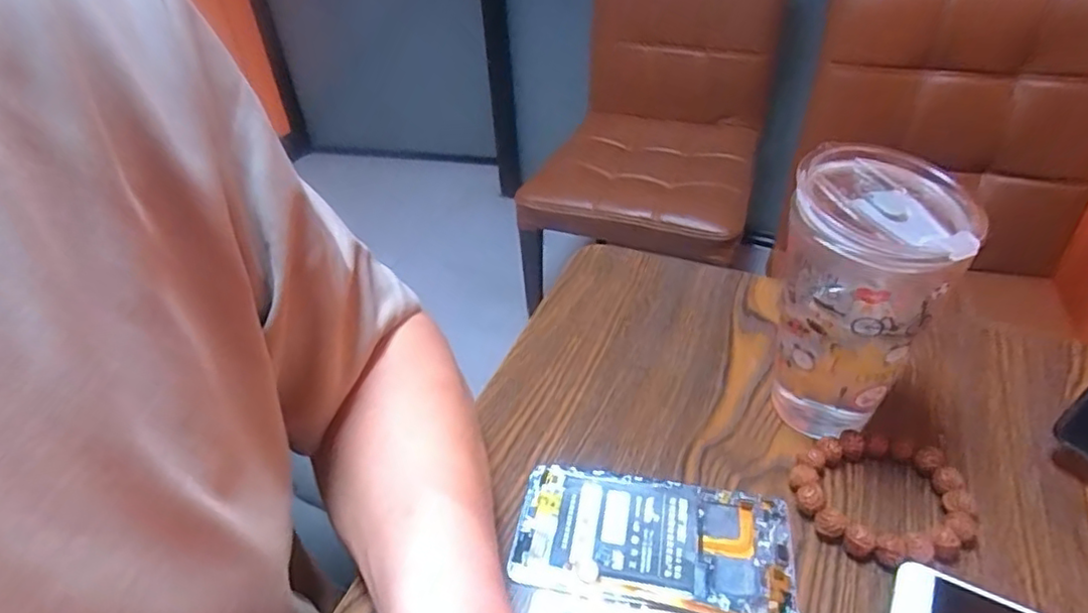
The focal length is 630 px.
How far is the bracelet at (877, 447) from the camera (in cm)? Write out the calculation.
Endpoints: (788, 480), (978, 519)
Actual span ≈ 10.5 cm
Span in the image = √((978 - 788)² + (519 - 480)²) = 194 px
Depth = focal length · actual span / span in the image = 630 · 10.5 / 194 = 34.1 cm
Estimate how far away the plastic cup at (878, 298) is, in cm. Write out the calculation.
Endpoints: (938, 167), (778, 416)
Actual span ≈ 16.6 cm
Span in the image = √((938 - 778)² + (416 - 167)²) = 296 px
Depth = focal length · actual span / span in the image = 630 · 16.6 / 296 = 35.3 cm
